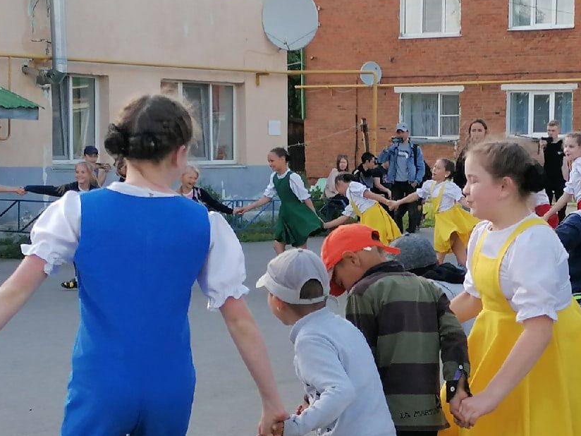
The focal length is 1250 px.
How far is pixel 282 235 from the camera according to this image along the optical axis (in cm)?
1504

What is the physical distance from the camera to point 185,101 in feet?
12.6

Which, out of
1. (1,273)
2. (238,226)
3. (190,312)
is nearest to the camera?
(190,312)

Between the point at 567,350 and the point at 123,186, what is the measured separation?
190 cm

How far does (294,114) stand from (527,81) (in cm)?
1154

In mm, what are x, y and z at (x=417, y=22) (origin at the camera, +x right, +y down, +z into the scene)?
(3805, -5866, 37880)

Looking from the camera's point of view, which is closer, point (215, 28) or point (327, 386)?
point (327, 386)

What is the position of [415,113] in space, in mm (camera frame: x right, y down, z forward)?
(3790, -3149, 38068)

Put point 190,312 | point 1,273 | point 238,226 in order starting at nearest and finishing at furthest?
point 190,312 → point 1,273 → point 238,226

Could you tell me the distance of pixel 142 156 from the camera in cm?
362

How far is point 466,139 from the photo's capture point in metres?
15.5

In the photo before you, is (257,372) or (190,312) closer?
(257,372)

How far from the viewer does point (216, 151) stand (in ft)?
79.8

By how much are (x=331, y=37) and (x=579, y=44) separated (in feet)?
26.6

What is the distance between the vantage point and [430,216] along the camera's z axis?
44.1 feet

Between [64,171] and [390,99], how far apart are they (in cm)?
1888

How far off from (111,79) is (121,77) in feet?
0.77

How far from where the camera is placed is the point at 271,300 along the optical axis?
4.04 meters

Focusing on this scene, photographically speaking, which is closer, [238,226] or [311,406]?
[311,406]

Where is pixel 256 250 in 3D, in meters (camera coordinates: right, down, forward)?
(-0.55, 0.53, 20.25)

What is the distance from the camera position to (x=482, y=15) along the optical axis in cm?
3651

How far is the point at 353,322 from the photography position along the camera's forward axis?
14.1 feet

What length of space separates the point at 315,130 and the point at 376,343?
3567 cm
